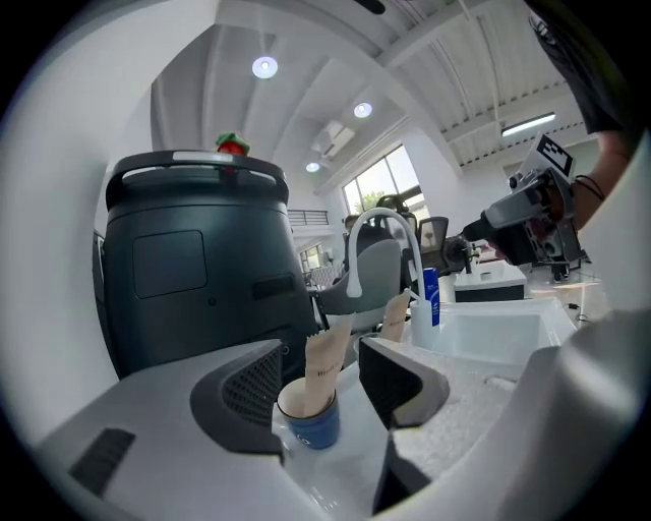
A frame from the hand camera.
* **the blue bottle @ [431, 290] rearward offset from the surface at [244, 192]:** 64 mm.
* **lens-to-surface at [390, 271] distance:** 638 mm.
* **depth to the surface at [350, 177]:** 6254 mm.
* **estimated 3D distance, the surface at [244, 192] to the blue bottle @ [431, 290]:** 598 mm.
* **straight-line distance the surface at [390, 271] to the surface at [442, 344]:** 362 mm.
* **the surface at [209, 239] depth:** 279 mm.
